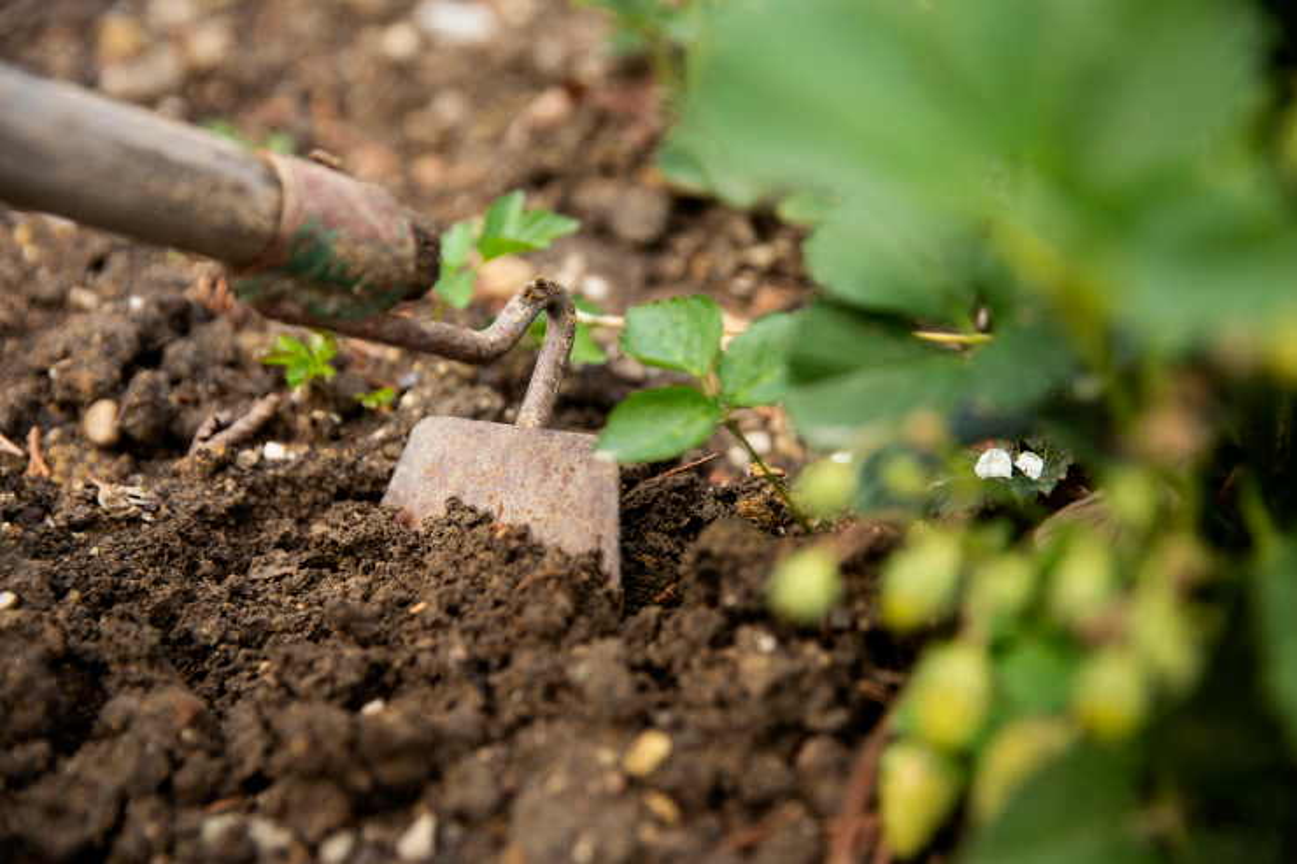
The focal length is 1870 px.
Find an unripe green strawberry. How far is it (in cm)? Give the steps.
Pixel: (1164, 635)
Opposite edges: (1145, 580), (1182, 691)
Size in the image = √((1182 − 1145)² + (691 − 580)²) = 117 px
Real size ≈ 4.3 cm
Distance = focal length × real size / size in the image = 1870 × 4.3 / 117 = 68.7 cm
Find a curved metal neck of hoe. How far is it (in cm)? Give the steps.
Pixel: (474, 339)
Opposite edges: (256, 307), (568, 349)
Size in the image = √((568 − 256)² + (349 − 307)²) = 315 px
Real size ≈ 16.7 cm
Distance = focal length × real size / size in the image = 1870 × 16.7 / 315 = 99.1 cm
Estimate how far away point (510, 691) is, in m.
0.876
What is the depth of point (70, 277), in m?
1.248
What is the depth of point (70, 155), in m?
0.784
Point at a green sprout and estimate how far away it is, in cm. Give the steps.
Pixel: (710, 388)
Opposite edges: (600, 449), (791, 316)
Size in the image = √((791 − 600)² + (449 − 316)²) = 233 px
Real size ≈ 11.4 cm
Distance = focal length × real size / size in the image = 1870 × 11.4 / 233 = 91.5 cm
